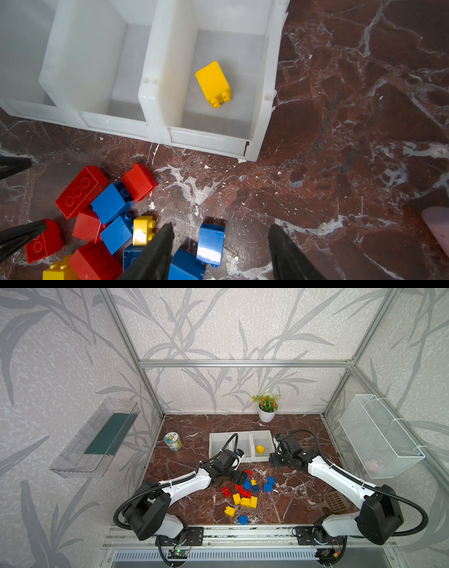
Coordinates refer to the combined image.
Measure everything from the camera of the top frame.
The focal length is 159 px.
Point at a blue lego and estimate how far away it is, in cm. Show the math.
Pixel: (209, 242)
Edges: (197, 243), (222, 246)
Apparent size = √((222 − 197)² + (246 − 243)²) = 25 px
True size ≈ 3.1 cm
Distance = focal length × true size ÷ apparent size = 159 × 3.1 ÷ 25 = 19.7 cm
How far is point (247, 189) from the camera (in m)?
0.214
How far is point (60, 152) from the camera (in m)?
0.255
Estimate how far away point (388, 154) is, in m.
0.198
